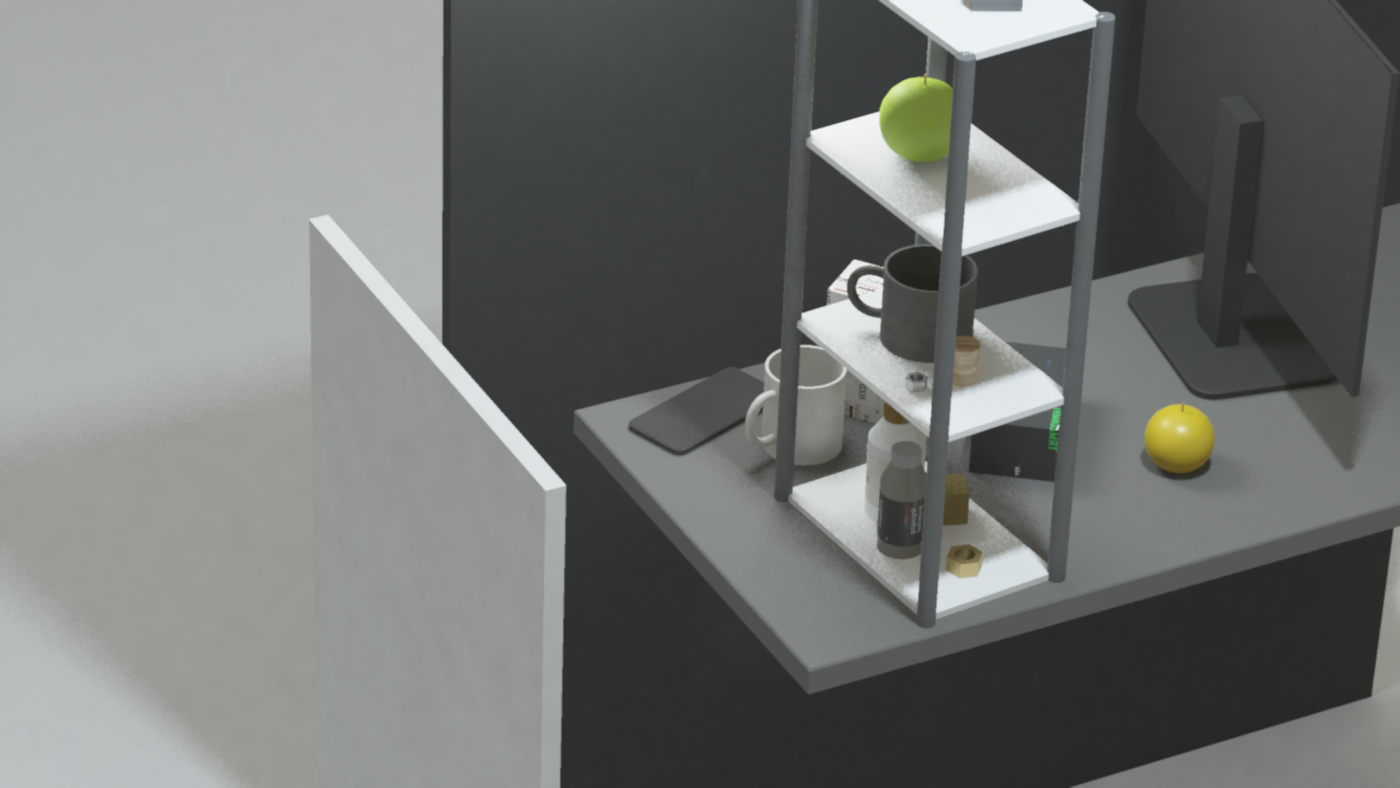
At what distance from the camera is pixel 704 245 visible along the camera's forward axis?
205.88 inches

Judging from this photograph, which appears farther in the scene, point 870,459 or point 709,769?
point 709,769

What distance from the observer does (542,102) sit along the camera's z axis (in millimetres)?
5027

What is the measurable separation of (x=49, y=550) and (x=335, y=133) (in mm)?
1187

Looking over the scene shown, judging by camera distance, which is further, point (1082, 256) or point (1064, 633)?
point (1064, 633)

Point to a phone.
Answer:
(700, 411)

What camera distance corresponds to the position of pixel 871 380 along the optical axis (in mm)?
4555

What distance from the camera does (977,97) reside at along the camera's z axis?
5.309 metres

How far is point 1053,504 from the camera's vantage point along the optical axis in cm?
460.7

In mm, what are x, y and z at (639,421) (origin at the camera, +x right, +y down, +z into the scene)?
(-62, 28, 4856)

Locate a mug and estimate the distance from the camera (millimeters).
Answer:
(914, 300), 4551 millimeters

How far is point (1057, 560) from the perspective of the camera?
463.5 cm

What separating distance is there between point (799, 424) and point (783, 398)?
0.101 metres

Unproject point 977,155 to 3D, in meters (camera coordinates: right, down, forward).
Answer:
(0.263, -0.226, 4.516)

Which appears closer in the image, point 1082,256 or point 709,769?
point 1082,256

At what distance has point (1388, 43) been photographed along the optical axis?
18.261ft

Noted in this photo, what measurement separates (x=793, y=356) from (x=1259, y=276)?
2.306 ft

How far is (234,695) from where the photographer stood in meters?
6.053

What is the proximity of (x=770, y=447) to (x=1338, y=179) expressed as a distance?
63.0 centimetres
